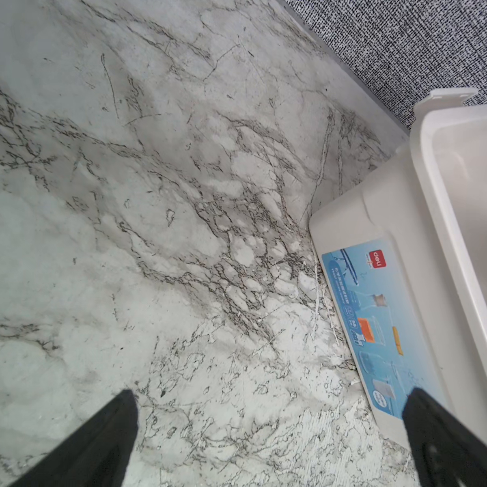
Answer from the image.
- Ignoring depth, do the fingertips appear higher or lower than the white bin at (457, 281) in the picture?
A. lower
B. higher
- A
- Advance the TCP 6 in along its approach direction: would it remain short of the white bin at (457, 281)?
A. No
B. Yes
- A
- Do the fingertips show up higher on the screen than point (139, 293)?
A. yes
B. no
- B
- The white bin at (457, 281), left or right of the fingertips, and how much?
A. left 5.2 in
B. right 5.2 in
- B
